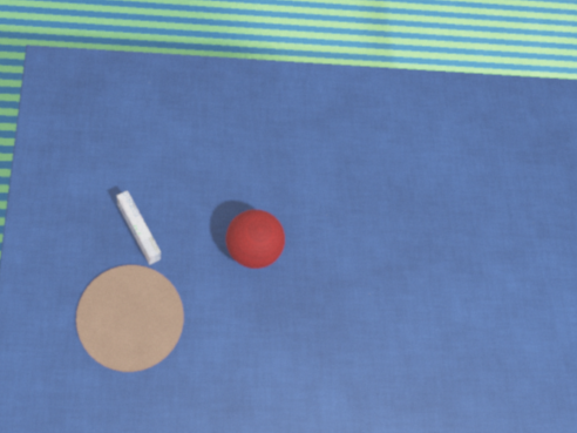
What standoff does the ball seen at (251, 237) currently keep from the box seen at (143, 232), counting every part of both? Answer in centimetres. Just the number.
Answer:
6
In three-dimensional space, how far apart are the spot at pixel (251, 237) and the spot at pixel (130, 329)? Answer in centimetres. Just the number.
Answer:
14
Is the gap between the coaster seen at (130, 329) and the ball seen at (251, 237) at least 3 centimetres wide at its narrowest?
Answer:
yes
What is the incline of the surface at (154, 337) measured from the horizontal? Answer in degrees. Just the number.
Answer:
0
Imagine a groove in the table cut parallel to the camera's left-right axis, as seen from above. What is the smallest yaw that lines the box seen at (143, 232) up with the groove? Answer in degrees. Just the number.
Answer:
59
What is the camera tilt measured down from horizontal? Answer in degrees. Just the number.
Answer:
67
